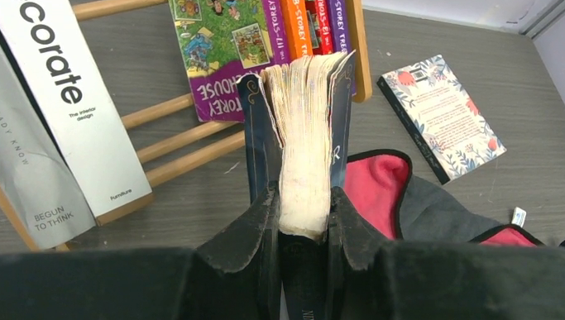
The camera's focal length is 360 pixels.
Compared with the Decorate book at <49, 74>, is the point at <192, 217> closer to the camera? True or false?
false
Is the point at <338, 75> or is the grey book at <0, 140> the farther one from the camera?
the grey book at <0, 140>
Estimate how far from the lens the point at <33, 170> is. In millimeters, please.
239 millimeters
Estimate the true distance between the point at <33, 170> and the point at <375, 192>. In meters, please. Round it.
0.38 meters
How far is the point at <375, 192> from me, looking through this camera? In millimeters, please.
482 millimeters
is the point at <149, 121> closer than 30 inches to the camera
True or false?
true
